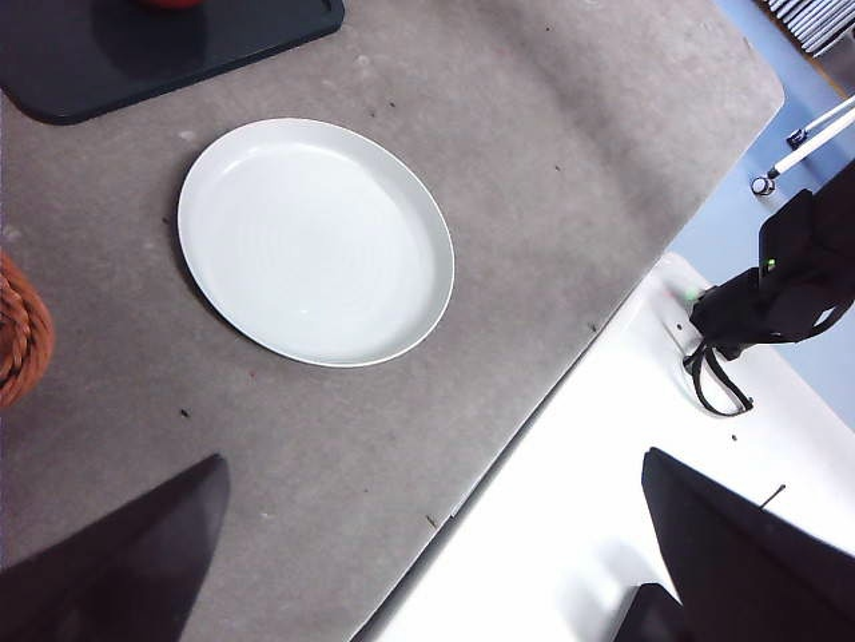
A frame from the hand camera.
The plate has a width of 7.5 inches.
